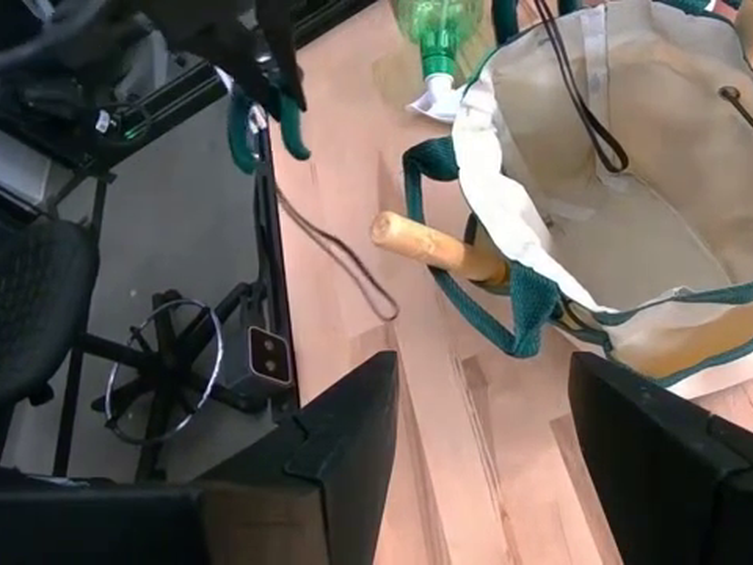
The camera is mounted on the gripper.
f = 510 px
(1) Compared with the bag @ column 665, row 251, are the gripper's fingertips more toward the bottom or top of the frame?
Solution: Bottom.
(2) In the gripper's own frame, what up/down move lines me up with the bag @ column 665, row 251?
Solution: 46 millimetres down.
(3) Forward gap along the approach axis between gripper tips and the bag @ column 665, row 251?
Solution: Approx. 234 millimetres.
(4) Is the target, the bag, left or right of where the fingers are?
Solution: Right.
